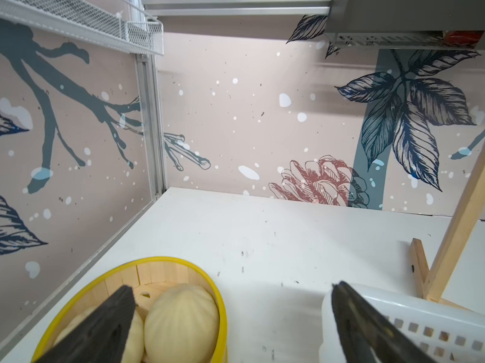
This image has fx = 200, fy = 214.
Prompt: remaining TCP advance to the white basket near 462,334? (Unit: metres) Just the number.
Response: 0.024

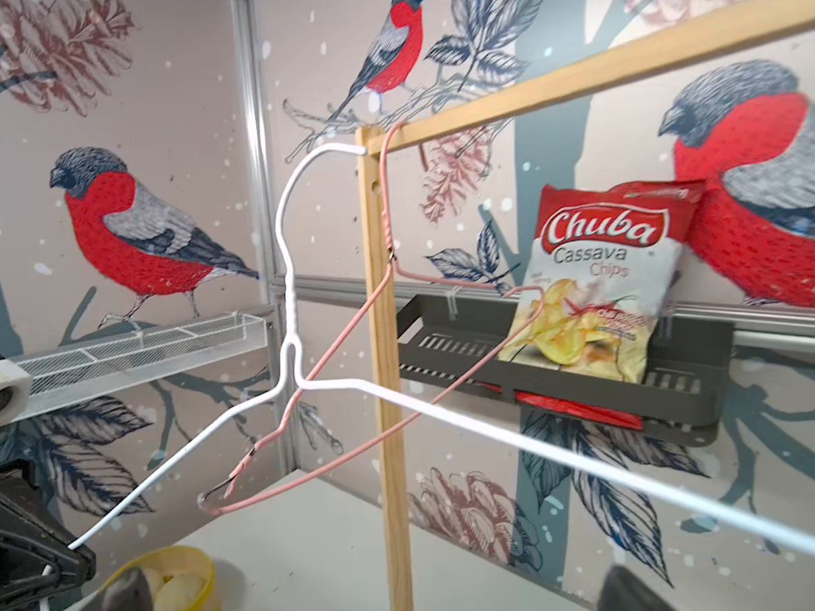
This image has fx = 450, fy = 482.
Prompt: remaining TCP advance to the tray near 677,399? (Unit: metres) Just the number.
Response: 0.286

